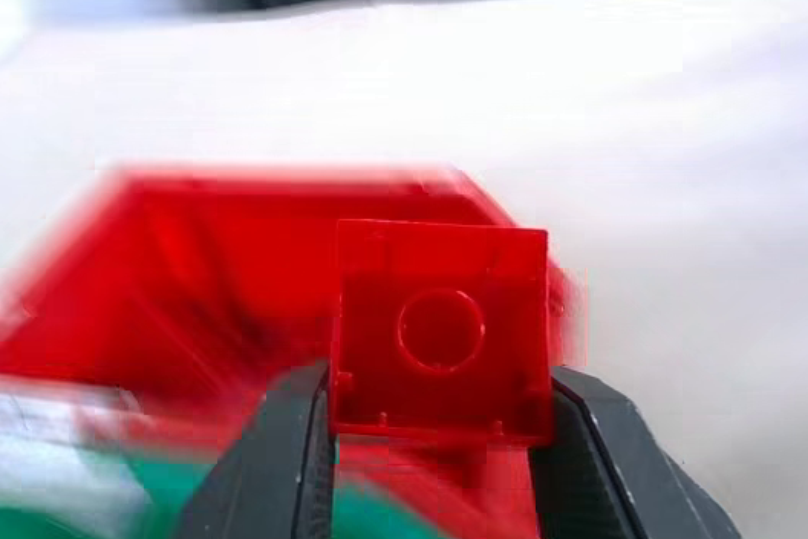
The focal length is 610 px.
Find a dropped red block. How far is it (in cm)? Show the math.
Position in the image: (441, 325)
Endpoints: (439, 440), (450, 225)
Span in the image = √((450 − 439)² + (440 − 225)²) = 215 px
Physical span ≈ 3.2 cm
Distance = focal length × physical span ÷ span in the image = 610 × 3.2 ÷ 215 = 9.1 cm
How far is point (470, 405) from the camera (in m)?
0.09
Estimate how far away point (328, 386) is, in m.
0.09
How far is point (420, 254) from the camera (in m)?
0.09
